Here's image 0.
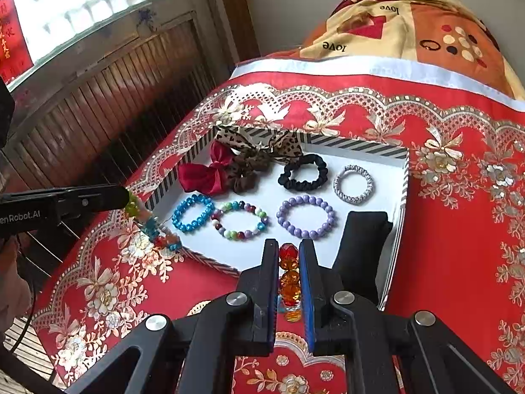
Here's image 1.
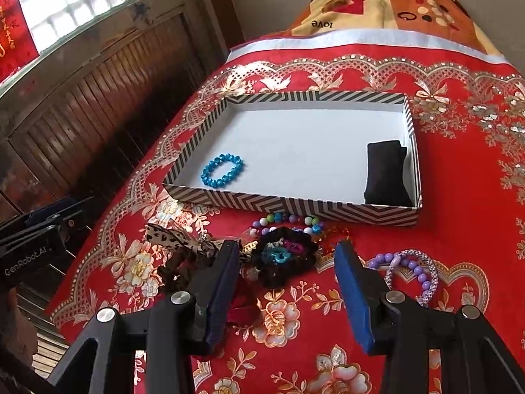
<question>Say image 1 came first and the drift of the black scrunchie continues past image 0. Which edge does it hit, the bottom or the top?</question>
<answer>The top.</answer>
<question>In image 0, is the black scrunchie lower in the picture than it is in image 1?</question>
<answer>No.</answer>
